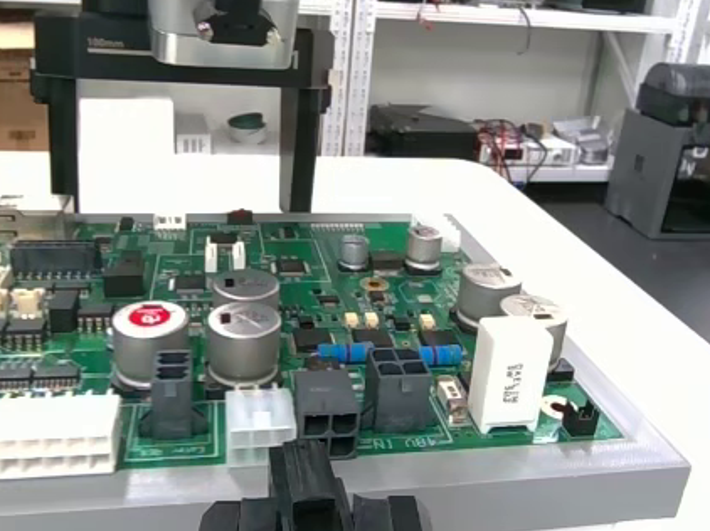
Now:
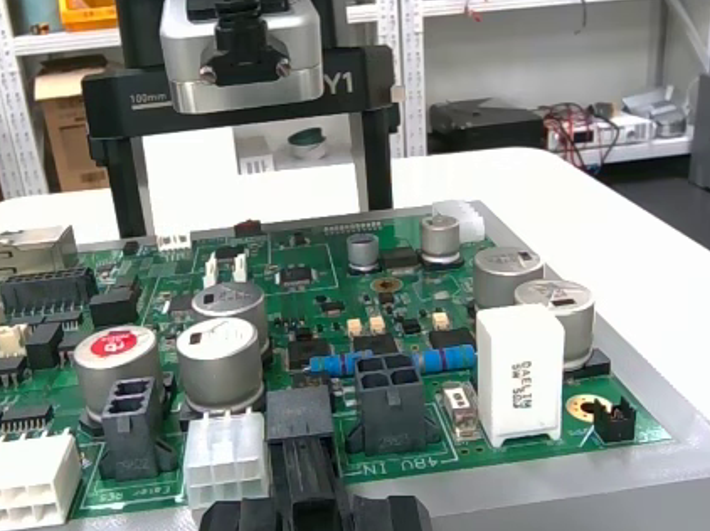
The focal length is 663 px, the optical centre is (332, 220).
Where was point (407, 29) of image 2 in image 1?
[359, 28]
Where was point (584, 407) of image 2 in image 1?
[554, 406]
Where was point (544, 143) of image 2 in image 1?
[476, 156]
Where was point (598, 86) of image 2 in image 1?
[531, 107]
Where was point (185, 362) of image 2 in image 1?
[216, 338]
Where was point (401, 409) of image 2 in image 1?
[411, 395]
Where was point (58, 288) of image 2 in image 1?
[67, 256]
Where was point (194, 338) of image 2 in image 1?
[224, 318]
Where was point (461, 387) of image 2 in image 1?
[453, 381]
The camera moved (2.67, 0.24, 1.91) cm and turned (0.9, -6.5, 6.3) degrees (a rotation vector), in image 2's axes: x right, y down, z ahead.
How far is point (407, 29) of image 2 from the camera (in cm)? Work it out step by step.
Match in image 1: (359, 28)
Lens distortion: small
With the camera's turn undone = (359, 28) rotated by (-0.9, 6.5, -6.3) degrees = (414, 32)
Disparity in x = 414 - 407 = 7 px, too small to triangulate
Estimated depth ≈ 220.6 cm
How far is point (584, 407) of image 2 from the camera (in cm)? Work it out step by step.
Match in image 1: (554, 406)
Lens distortion: small
With the camera's turn undone = (554, 406) rotated by (-0.9, 6.5, -6.3) degrees = (664, 395)
Disparity in x = 664 - 584 = 80 px
Pixels from centre = 664 - 332 = 332 px
Depth = (focal length × move right - pixels from centre × move ahead) / disparity = (663 × 2.67 - 332 × 1.91) / 80 = (1770.21 - 634.12) / 80 = 1136.09 / 80 = 14.2 cm
